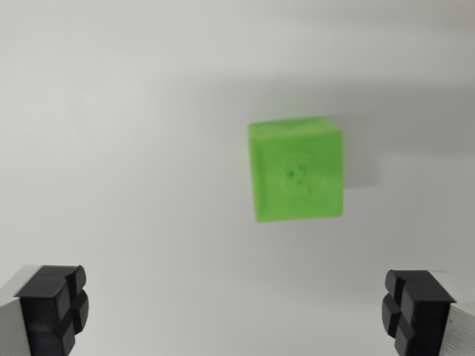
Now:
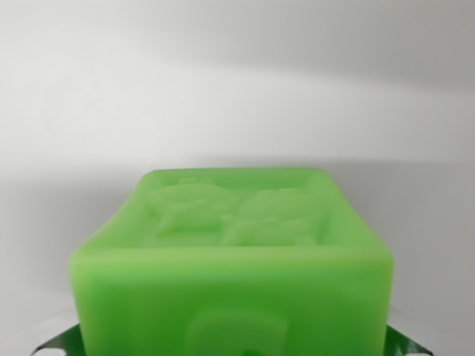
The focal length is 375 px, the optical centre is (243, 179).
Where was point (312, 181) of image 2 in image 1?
[317, 120]
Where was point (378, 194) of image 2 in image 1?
[346, 126]
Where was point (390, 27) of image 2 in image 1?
[344, 57]
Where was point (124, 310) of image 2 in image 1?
[259, 157]
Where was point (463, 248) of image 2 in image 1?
[386, 148]
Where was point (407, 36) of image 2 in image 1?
[351, 60]
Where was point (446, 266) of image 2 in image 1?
[379, 156]
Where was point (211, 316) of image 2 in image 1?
[287, 158]
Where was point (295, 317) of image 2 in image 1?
[314, 157]
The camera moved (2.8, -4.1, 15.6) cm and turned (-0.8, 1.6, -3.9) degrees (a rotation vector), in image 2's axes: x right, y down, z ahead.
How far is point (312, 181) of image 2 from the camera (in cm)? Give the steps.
Match in image 1: (317, 120)
Lens distortion: small
With the camera's turn undone = (317, 120) rotated by (0.8, -1.6, 3.9) degrees = (310, 120)
Parallax in y = 120 - 181 = -61 px
Pixels from centre = 120 - 179 = -59 px
Depth = (focal length * move down - pixels from centre * move ahead) / parallax = (375 * (-4.1) - (-59) * 15.6) / (-61) = (-1537.5 - (-920.4)) / (-61) = -617.1 / (-61) = 10.1 cm
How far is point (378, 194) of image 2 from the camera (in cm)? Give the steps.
Match in image 1: (346, 126)
Lens distortion: small
With the camera's turn undone = (346, 126) rotated by (0.8, -1.6, 3.9) degrees = (339, 128)
Parallax in y = 128 - 194 = -66 px
Pixels from centre = 128 - 179 = -51 px
Depth = (focal length * move down - pixels from centre * move ahead) / parallax = (375 * (-4.1) - (-51) * 15.6) / (-66) = (-1537.5 - (-795.6)) / (-66) = -741.9 / (-66) = 11.2 cm
